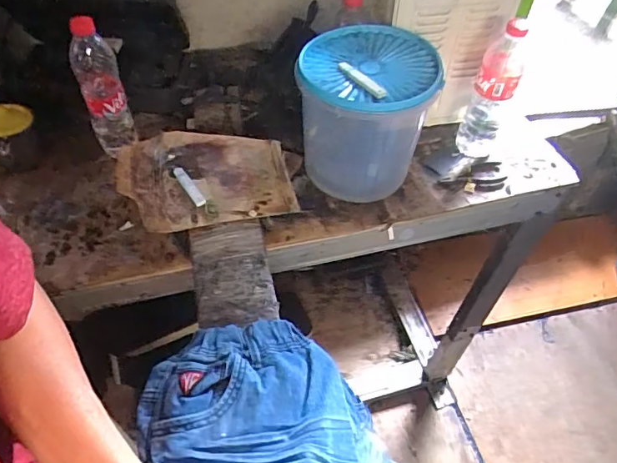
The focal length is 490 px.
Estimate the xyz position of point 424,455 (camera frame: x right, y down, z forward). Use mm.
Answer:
(316, 611, 1313)

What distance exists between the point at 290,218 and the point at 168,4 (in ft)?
1.316

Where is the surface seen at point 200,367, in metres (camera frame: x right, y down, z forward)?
(-0.113, 0.142, 0.505)

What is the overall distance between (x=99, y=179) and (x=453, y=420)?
1139 millimetres

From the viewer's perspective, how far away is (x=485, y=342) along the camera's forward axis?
151.1cm

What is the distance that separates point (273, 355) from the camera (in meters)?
0.523

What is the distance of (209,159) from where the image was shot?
2.323ft

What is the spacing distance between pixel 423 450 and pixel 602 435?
52.6cm

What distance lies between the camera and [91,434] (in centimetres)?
33.2

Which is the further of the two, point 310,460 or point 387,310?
point 387,310

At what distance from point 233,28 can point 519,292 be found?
1235mm

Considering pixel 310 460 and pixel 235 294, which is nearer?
pixel 310 460

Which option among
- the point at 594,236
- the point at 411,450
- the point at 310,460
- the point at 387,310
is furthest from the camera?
the point at 594,236

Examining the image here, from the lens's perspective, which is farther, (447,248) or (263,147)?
(447,248)

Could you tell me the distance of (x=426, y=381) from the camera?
4.624 feet

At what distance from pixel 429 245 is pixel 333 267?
1.135 ft

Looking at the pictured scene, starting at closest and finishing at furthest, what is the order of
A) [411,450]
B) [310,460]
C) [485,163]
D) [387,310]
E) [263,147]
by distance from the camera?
[310,460], [263,147], [485,163], [411,450], [387,310]

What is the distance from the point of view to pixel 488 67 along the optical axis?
73.9 cm

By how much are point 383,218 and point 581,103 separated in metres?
1.290

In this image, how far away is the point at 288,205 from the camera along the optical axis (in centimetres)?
67.7

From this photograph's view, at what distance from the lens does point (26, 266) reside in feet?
1.088

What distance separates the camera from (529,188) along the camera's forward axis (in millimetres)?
807

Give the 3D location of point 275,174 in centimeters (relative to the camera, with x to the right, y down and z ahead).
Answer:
(-4.8, -8.2, 70.1)
